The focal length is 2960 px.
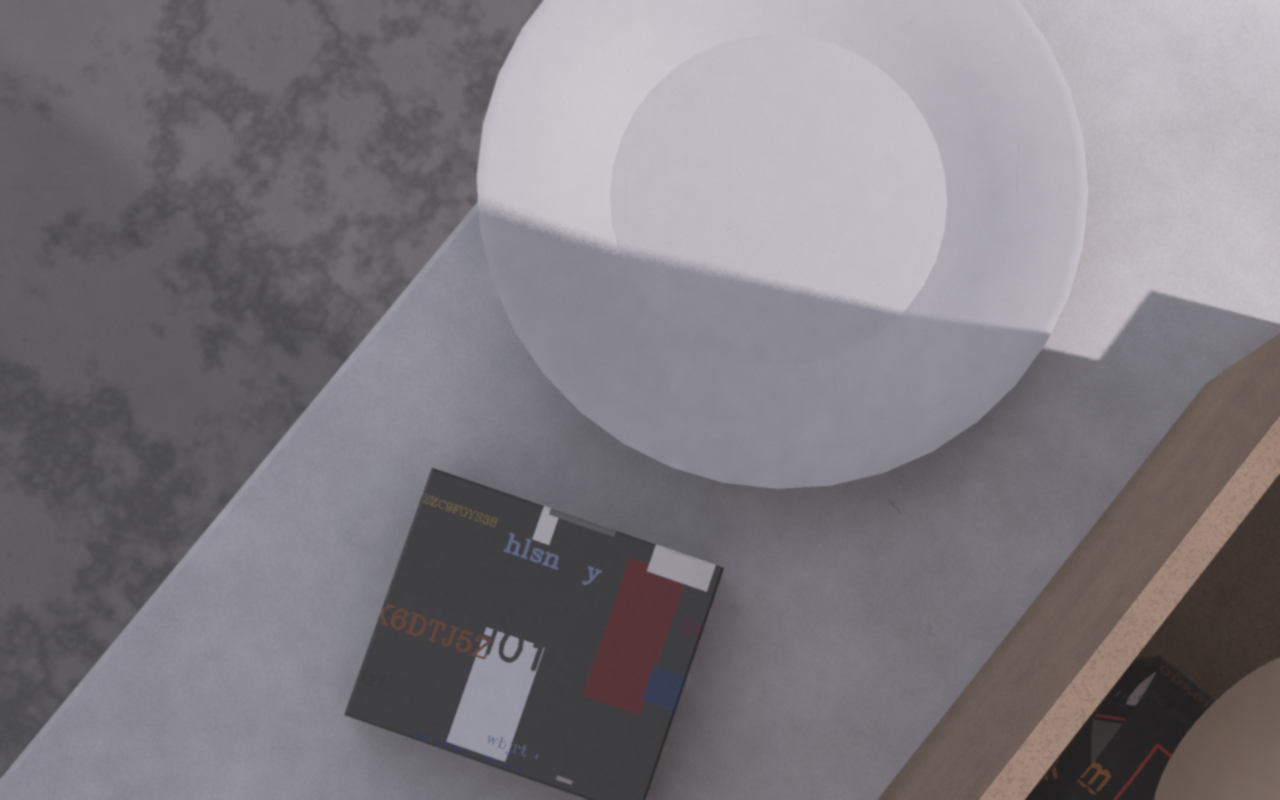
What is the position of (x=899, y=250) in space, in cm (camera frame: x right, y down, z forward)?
(7.3, -4.2, 83.2)

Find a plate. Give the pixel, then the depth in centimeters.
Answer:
[782,222], 83.2 centimeters

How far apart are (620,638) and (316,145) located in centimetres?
84.9

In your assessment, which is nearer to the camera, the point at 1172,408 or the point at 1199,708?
the point at 1199,708

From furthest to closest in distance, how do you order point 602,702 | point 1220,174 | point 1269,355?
point 1220,174 → point 602,702 → point 1269,355

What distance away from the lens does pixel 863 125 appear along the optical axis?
0.836m

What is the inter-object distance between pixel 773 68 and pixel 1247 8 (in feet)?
0.451

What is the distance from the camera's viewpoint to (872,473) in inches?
31.65

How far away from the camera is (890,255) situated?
32.74 inches

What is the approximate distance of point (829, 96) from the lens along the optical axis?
0.837 m

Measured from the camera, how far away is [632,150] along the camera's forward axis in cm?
83.5

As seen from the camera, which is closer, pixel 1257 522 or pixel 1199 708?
pixel 1199 708

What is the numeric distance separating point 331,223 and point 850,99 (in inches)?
31.06

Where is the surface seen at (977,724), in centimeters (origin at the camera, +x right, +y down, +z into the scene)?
(8.1, 7.8, 71.3)

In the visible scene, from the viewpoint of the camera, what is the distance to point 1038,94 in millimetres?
822

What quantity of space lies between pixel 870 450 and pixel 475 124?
0.825m

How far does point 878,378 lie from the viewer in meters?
0.821

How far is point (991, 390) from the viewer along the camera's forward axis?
80.8cm
